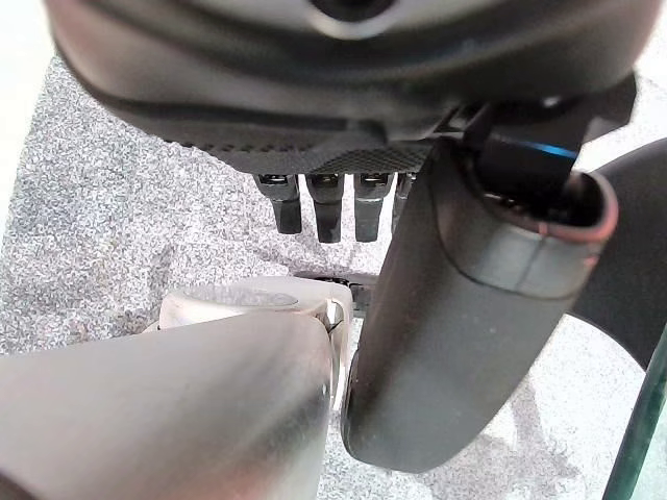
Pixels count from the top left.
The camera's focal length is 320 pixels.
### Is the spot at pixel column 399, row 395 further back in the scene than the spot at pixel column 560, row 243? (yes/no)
yes

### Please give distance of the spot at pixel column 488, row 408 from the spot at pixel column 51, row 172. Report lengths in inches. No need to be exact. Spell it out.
twenty-four inches

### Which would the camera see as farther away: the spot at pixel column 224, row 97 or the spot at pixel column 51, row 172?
the spot at pixel column 51, row 172

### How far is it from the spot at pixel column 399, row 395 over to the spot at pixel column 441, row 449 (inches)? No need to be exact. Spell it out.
one inch

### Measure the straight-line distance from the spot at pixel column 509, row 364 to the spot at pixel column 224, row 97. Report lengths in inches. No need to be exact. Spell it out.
three inches

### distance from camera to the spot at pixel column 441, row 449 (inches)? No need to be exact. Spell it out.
four inches

